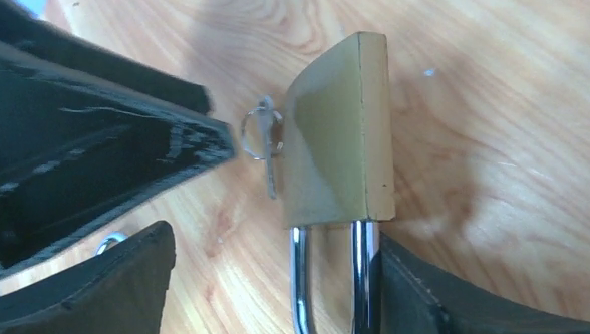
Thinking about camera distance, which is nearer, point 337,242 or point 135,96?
point 135,96

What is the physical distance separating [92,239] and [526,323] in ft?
0.930

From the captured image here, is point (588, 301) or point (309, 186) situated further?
point (309, 186)

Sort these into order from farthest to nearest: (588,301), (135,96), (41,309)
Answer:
1. (135,96)
2. (588,301)
3. (41,309)

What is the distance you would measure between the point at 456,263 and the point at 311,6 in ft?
0.375

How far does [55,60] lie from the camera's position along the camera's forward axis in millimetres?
166

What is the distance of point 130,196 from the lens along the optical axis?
0.451 feet

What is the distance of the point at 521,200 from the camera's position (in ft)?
0.397

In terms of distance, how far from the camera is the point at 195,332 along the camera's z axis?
0.209 m

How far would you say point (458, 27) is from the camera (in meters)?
0.138

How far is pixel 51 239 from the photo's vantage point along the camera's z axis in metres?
0.128

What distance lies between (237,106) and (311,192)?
0.081 m

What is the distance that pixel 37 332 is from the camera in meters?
0.068

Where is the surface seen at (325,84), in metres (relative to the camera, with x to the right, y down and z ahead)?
(0.009, -0.024, 0.129)

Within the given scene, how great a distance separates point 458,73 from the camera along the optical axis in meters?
0.136

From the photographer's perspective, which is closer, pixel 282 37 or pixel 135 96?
pixel 135 96

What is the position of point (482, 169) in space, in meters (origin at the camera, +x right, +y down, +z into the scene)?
(0.055, 0.001, 0.128)

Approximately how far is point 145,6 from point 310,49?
146mm

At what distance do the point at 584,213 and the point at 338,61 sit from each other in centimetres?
7.5

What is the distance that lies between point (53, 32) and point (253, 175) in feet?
0.323

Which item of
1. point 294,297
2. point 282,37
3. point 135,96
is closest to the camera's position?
point 135,96

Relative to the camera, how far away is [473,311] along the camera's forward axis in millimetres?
73

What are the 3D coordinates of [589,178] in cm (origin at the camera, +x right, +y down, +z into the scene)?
(7.5, 0.3, 11.1)
